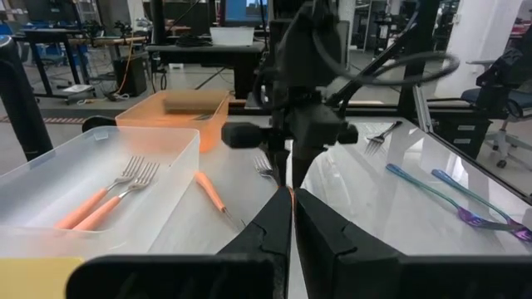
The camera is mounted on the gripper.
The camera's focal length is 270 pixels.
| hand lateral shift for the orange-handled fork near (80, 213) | Left by 0.247 meters. |
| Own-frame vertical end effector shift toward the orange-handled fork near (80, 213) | Down. |
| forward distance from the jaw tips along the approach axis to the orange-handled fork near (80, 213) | 0.191 meters. |
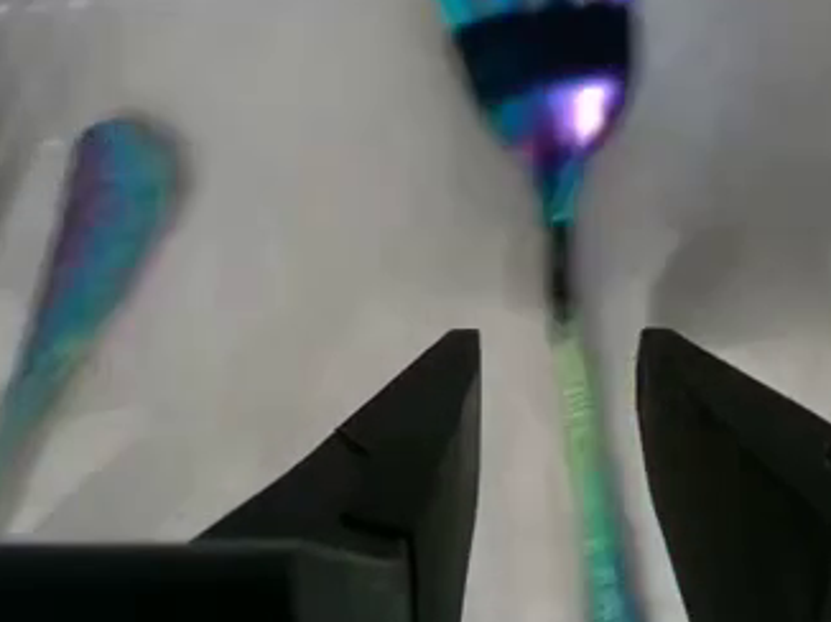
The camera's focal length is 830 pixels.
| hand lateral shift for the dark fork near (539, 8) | Left by 0.005 meters. |
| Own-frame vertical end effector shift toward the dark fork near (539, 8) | Up. |
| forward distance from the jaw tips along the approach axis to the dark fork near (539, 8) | 0.012 meters. |
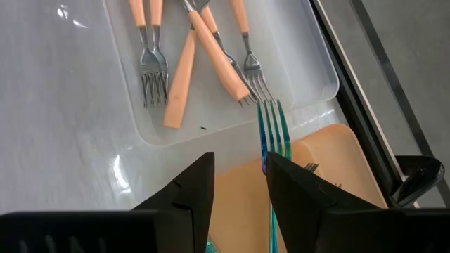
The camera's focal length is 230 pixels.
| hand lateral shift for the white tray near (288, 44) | Right by 0.066 meters. |
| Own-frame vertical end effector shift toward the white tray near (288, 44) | Up. |
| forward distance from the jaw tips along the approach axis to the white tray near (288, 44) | 0.195 meters. |
